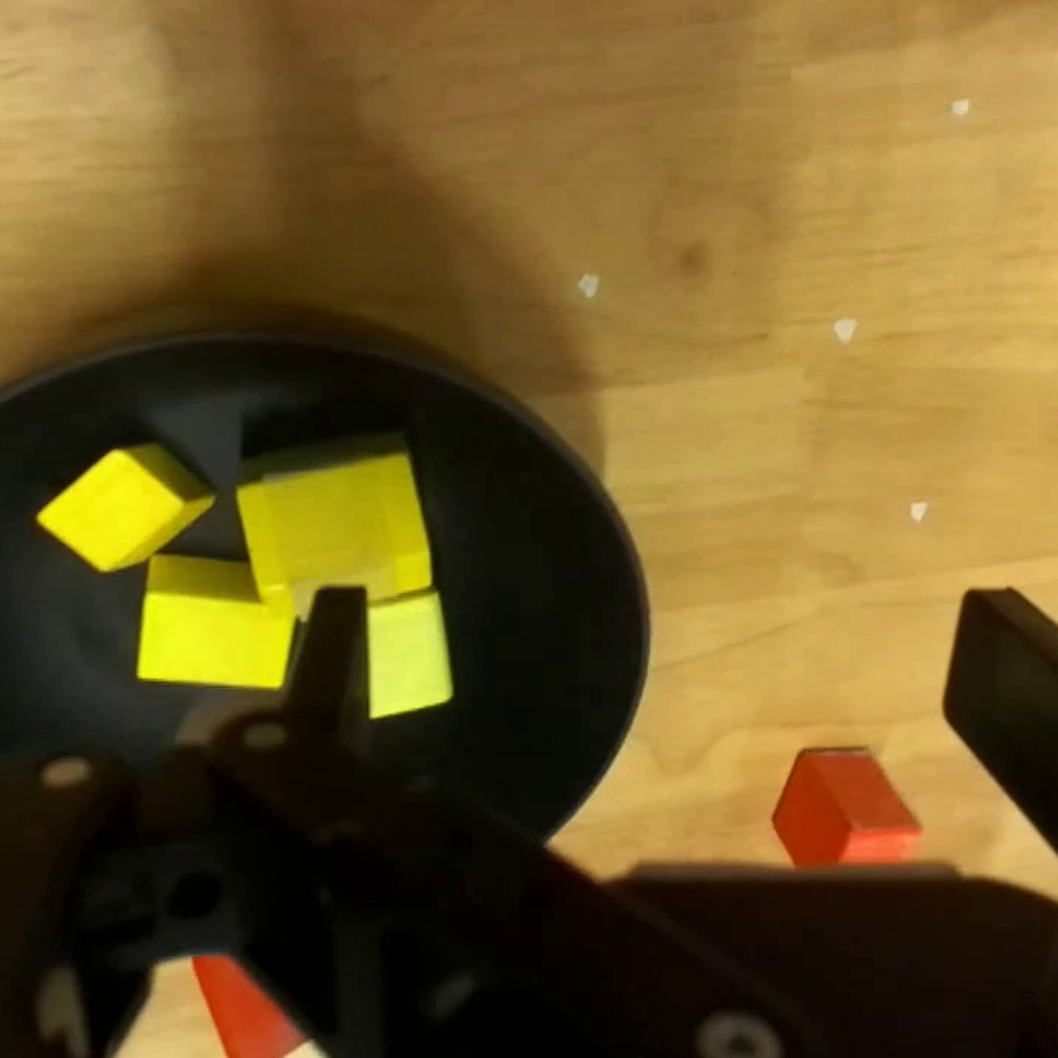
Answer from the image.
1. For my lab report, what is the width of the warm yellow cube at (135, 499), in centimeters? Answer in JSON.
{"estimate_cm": 3.1}
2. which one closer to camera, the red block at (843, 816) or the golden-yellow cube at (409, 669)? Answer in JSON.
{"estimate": "golden-yellow cube"}
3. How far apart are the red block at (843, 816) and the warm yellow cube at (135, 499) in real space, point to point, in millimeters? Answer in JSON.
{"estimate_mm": 240}
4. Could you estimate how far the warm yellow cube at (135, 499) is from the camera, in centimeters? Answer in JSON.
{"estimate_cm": 24.9}
